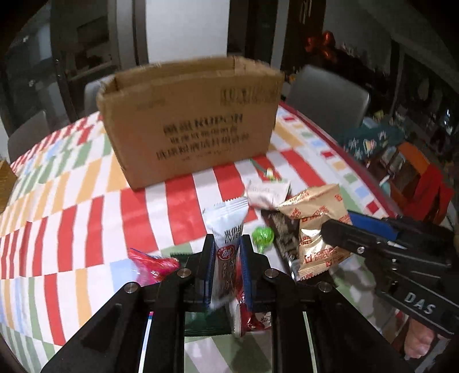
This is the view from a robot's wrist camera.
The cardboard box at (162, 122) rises 15.0 cm from the table.
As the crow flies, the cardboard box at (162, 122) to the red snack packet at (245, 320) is 22.4 cm.
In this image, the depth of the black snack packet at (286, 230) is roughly 19.9 cm.
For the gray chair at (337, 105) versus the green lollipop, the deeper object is the gray chair.
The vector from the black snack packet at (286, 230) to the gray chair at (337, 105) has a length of 68.8 cm.
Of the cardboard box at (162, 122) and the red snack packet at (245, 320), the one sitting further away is the cardboard box.
